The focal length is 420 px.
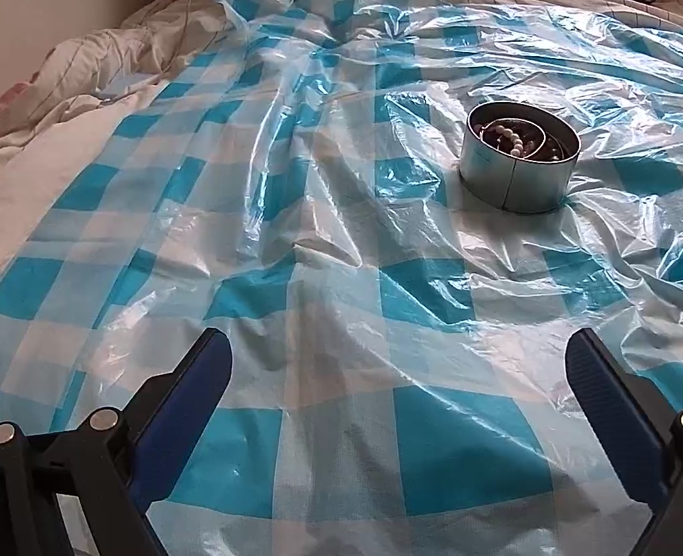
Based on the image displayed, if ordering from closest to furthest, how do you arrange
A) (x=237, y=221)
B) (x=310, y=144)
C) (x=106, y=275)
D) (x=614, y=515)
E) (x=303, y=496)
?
(x=614, y=515) < (x=303, y=496) < (x=106, y=275) < (x=237, y=221) < (x=310, y=144)

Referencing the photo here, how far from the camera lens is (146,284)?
0.868 ft

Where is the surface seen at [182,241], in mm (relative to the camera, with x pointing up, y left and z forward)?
(24, 119, 294)

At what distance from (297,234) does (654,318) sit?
0.794 feet

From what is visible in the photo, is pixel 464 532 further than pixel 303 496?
No

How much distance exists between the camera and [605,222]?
272mm

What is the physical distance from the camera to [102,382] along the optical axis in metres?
0.194

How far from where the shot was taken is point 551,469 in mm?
135

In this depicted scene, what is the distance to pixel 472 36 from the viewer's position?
22.45 inches

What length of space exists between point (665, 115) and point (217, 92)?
544 millimetres

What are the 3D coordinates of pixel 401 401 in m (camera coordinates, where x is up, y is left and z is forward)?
(-0.053, -0.024, 0.171)

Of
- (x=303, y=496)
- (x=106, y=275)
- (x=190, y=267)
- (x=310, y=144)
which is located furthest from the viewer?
(x=310, y=144)

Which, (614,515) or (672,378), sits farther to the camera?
(672,378)

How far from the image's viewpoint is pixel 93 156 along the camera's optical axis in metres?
0.342

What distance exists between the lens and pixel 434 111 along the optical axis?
38.3 cm

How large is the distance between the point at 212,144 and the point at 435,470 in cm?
32.9

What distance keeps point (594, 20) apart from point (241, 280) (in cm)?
80.9

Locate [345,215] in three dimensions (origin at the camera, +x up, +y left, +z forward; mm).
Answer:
(45, -3, 298)

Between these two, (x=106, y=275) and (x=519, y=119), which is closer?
(x=106, y=275)

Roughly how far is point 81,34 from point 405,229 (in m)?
0.923

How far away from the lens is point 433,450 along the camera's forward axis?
0.154 meters

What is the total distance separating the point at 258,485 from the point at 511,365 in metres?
0.138

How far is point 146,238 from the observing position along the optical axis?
0.929 ft
